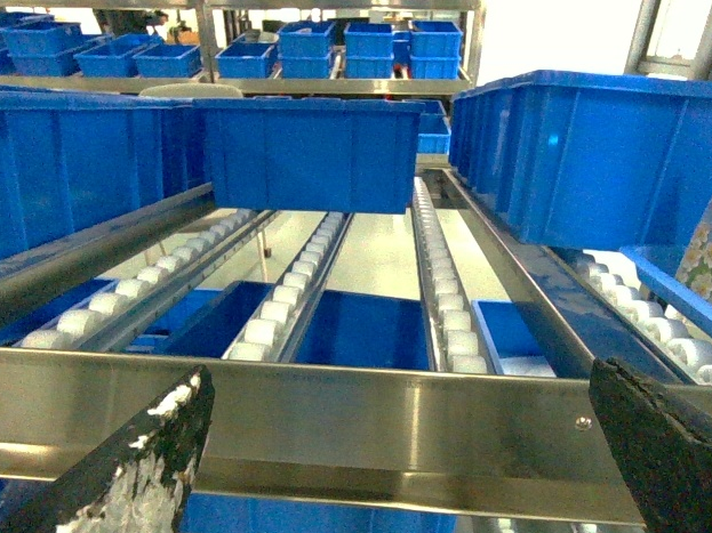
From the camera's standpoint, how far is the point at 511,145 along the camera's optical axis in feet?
1.745

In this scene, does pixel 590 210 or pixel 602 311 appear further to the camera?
pixel 590 210

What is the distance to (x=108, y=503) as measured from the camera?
0.063 m

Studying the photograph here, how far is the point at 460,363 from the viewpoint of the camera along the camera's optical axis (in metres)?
0.304

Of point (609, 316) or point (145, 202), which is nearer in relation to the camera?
point (609, 316)

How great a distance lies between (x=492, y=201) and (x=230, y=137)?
1.327 feet

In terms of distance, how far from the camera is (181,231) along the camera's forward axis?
2.216 ft

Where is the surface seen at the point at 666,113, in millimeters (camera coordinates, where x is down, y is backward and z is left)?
(-143, -421, -289)

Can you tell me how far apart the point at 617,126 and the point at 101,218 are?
57.7cm

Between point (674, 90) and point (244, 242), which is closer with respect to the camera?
point (674, 90)

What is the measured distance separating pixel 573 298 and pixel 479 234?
0.282 m

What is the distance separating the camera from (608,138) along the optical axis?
1.428 feet

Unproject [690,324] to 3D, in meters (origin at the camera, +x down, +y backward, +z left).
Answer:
(0.048, -0.369, -0.275)

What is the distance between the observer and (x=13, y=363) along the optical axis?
0.926ft

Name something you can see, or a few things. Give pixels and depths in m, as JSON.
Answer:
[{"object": "conveyor rollers", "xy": [276, 312], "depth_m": 0.399}]

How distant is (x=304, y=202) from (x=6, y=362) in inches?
19.62

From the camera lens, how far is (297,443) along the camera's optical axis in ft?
0.840

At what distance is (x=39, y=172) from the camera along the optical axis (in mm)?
469
